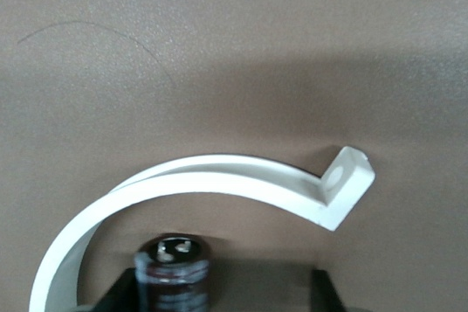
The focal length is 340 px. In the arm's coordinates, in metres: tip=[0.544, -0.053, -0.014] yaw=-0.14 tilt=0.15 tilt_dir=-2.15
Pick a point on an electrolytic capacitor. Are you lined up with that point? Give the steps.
Electrolytic capacitor: pixel (175, 301)
Spot straight below the gripper: (226, 292)
Error right in the picture ≈ -0.015 m
Error up in the picture ≈ 0.016 m (as if seen from straight overhead; perspective puts the point's pixel below the landing spot)
Picture right, in the arm's axes = (cos(yaw), sin(yaw)) = (cos(-0.14), sin(-0.14)) = (0.990, -0.140)
Picture up, in the arm's axes = (-sin(yaw), cos(yaw)) = (0.140, 0.990)
Move = error right × picture right + error up × picture up = -0.015 × (0.990, -0.140) + 0.016 × (0.140, 0.990) = (-0.013, 0.018) m
New position = tip + move = (0.544, -0.053) + (-0.013, 0.018) = (0.531, -0.035) m
Distance to move = √((-0.013)² + 0.018²) = 0.022 m
Lined up (within 0.02 m)? 0.022 ≥ 0.02, so no
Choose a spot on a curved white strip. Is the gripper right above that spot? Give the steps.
Curved white strip: pixel (228, 176)
Spot straight below the gripper: (226, 292)
Error right in the picture ≈ 0.007 m
Error up in the picture ≈ 0.067 m
Picture right, in the arm's axes = (cos(yaw), sin(yaw)) = (cos(-0.14), sin(-0.14)) = (0.990, -0.140)
Picture up, in the arm's axes = (-sin(yaw), cos(yaw)) = (0.140, 0.990)
Move = error right × picture right + error up × picture up = 0.007 × (0.990, -0.140) + 0.067 × (0.140, 0.990) = (0.016, 0.065) m
New position = tip + move = (0.544, -0.053) + (0.016, 0.065) = (0.560, 0.012) m
Distance to move = √(0.016² + 0.065²) = 0.067 m
Lined up (within 0.02 m)? 0.067 ≥ 0.02, so no
